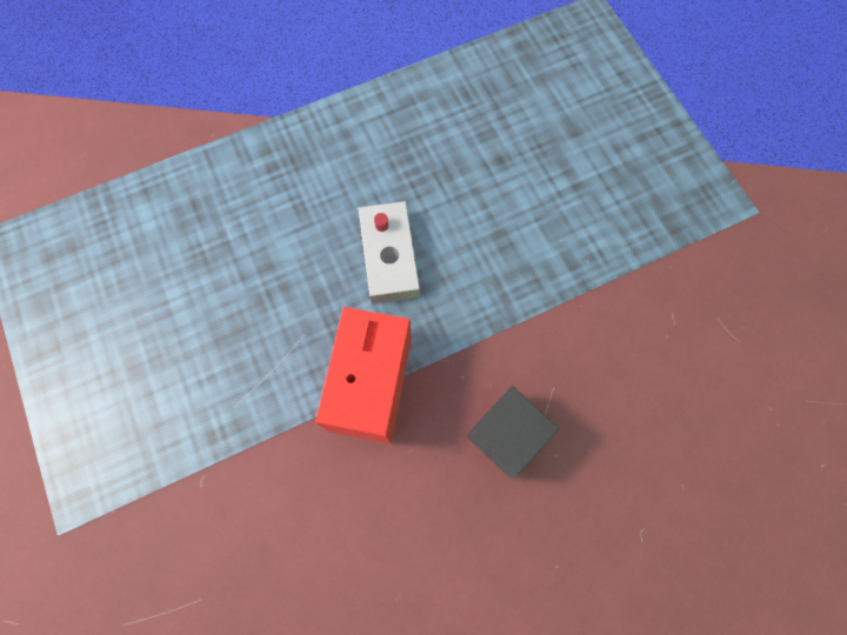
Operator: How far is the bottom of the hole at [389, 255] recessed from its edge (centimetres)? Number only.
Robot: 1.4
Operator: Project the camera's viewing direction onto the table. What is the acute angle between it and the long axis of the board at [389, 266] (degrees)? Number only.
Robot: 8
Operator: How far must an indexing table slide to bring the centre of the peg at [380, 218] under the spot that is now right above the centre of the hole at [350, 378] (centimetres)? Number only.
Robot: 10.6
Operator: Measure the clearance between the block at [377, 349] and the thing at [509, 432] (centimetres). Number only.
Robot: 4.3
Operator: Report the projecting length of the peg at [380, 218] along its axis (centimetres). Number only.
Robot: 0.9
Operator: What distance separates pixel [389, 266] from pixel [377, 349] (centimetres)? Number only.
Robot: 6.7
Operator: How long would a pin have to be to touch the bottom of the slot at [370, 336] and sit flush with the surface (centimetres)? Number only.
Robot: 0.4
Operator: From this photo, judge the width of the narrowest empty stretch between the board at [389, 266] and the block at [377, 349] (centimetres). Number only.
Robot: 1.8
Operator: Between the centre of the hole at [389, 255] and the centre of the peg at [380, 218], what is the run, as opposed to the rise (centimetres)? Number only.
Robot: 2.1
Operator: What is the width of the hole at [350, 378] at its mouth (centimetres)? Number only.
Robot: 0.5
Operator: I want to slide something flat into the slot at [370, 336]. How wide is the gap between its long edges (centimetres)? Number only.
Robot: 0.6
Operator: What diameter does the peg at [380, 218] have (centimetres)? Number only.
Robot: 0.9
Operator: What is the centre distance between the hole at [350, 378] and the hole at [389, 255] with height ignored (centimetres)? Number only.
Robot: 8.6
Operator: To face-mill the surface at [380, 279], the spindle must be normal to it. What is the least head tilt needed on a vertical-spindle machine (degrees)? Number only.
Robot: 0
